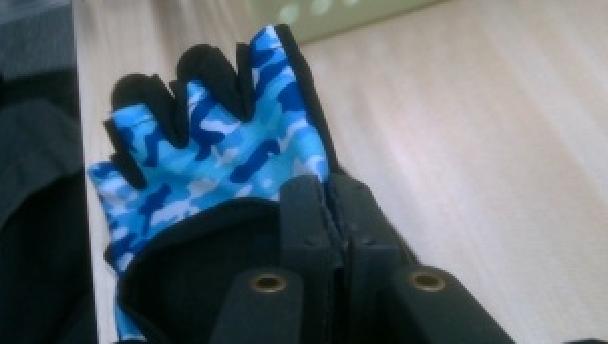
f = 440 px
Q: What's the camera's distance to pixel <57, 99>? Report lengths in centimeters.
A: 34.8 centimeters from the camera.
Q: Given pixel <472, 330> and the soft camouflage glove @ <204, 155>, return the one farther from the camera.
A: The soft camouflage glove @ <204, 155> is deeper.
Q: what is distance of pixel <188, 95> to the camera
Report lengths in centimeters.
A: Its depth is about 16.3 centimeters.
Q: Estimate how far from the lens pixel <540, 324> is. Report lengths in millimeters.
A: 150 millimeters.
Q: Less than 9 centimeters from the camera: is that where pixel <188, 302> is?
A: No.
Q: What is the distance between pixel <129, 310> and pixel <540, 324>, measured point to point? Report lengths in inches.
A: About 5.3 inches.
